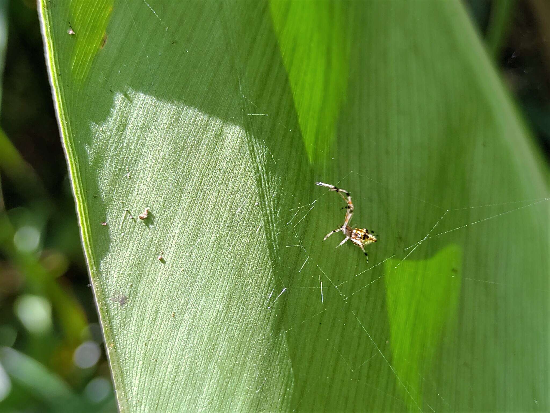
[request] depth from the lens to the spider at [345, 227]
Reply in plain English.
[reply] In this image, the depth of the spider at [345, 227] is roughly 63 mm.
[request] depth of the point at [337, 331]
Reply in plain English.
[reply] In this image, the depth of the point at [337, 331] is roughly 61 mm.
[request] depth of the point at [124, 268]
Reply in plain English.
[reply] In this image, the depth of the point at [124, 268] is roughly 57 mm.
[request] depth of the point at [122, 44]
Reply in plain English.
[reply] In this image, the depth of the point at [122, 44] is roughly 57 mm.
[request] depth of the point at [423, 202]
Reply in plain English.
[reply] In this image, the depth of the point at [423, 202] is roughly 66 mm.
